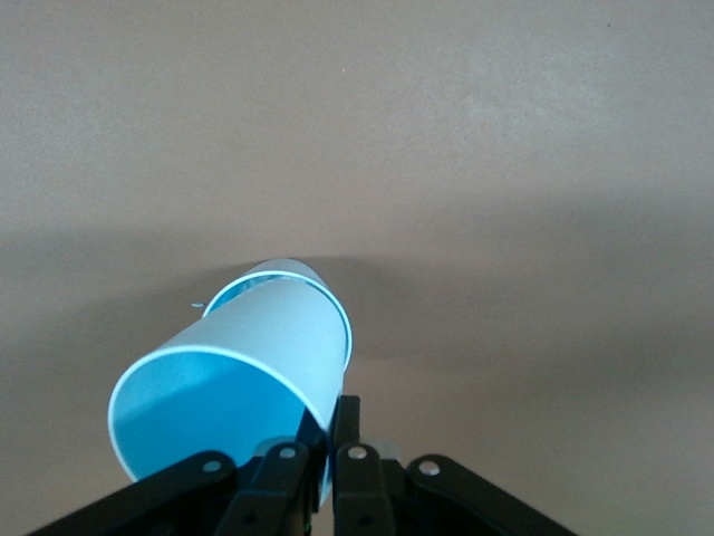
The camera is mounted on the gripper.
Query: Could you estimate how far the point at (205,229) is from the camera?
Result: 27.9 cm
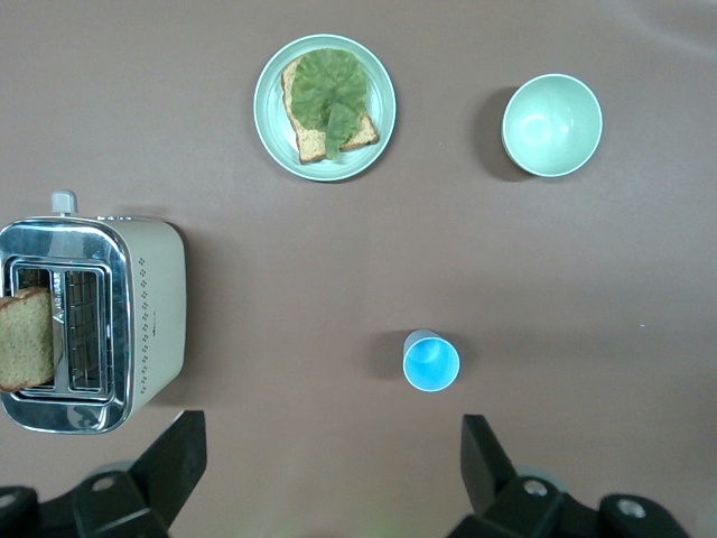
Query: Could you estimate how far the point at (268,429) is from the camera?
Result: 69.0 cm
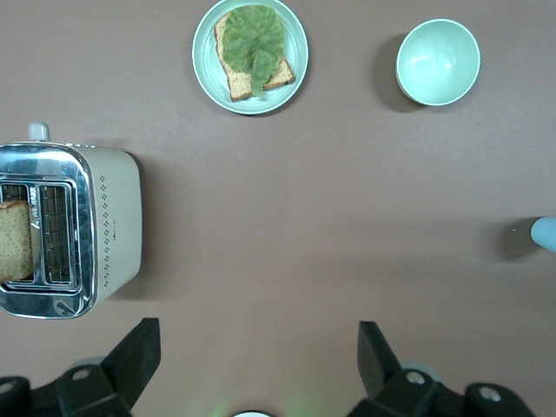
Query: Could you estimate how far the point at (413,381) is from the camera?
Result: 10.4 cm
